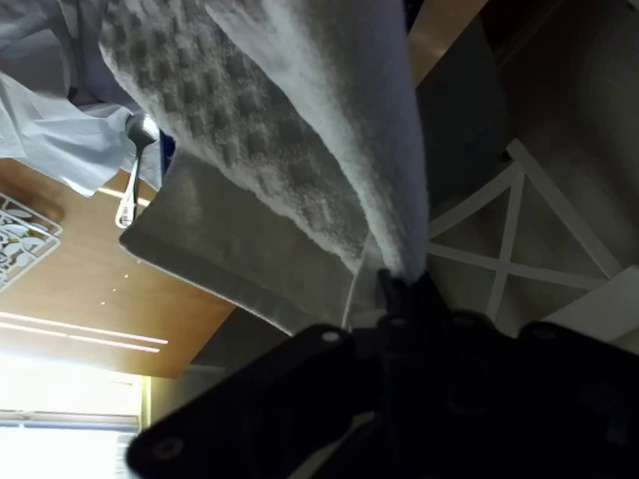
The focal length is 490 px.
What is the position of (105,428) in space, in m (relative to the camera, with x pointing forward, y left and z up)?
(0.856, 0.377, -0.332)

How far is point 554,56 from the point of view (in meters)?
1.272

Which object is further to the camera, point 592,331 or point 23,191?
point 592,331

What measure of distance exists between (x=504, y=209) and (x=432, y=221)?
174mm

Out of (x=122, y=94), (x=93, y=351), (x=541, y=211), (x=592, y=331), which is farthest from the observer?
(x=541, y=211)

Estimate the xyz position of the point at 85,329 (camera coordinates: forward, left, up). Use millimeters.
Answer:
(764, 367, -142)

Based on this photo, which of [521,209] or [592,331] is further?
[521,209]

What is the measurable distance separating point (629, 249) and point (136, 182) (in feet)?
3.186

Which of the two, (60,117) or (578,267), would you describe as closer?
(60,117)

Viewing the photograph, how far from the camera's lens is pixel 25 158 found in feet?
1.707

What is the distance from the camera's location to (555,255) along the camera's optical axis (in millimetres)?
1045

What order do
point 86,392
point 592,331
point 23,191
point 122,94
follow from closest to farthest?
point 122,94 → point 23,191 → point 86,392 → point 592,331

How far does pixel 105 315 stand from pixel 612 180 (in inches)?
41.68

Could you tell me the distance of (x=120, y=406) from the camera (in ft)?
2.934

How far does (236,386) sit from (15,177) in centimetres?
56.1

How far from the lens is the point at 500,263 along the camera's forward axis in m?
1.084

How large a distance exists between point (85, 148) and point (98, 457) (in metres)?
0.569

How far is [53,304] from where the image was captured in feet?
2.316

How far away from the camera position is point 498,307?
1.086 meters

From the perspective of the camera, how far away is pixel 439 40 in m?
0.553

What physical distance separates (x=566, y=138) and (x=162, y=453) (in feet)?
4.275

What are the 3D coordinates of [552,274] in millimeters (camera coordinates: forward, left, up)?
(1024, -486, -73)

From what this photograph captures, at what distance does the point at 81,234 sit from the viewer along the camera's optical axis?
2.067 feet
